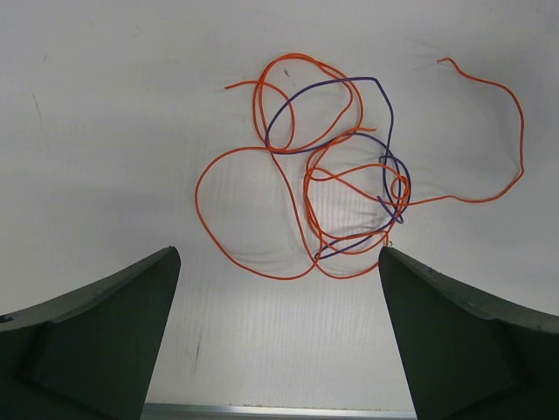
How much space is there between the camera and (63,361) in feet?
0.24

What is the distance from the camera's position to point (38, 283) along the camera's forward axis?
0.25 metres

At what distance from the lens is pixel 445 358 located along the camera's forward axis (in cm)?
9.1

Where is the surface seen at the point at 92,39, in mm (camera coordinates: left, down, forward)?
(138, -127, 246)

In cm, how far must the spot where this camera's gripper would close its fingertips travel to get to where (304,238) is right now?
12.7

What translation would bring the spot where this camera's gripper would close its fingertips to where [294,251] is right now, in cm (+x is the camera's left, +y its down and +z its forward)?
(-1.2, 1.2, 12.6)

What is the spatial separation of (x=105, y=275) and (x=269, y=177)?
0.477 ft

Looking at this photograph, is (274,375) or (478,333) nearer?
(478,333)

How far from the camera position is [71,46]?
24.4 cm

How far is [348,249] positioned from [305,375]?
4.38 inches

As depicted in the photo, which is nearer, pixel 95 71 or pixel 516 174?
pixel 95 71

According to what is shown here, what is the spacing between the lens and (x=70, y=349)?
0.07 m

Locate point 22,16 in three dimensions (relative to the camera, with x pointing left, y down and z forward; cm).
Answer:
(18.3, -14.0, 23.9)

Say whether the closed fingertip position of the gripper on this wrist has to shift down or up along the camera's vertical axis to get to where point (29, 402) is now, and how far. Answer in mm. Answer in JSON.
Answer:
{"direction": "down", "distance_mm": 19}

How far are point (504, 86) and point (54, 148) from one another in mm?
363

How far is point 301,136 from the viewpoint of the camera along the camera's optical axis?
0.27 m

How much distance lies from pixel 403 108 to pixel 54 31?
0.27 metres

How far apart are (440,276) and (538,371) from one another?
0.167ft

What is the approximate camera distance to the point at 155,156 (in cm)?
25.6

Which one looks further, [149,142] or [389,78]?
[389,78]

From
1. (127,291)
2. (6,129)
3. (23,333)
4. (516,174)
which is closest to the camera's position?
(23,333)

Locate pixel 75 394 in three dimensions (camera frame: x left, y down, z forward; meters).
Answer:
(0.047, 0.040, 0.076)

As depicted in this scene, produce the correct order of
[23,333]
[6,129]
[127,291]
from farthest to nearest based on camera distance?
[6,129] → [127,291] → [23,333]

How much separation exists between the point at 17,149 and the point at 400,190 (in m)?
0.29

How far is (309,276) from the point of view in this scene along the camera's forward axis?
0.28 m

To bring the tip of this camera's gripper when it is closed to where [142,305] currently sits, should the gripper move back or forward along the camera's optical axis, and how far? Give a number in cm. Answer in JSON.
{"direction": "back", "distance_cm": 3.8}

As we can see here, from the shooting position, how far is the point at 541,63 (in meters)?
0.29
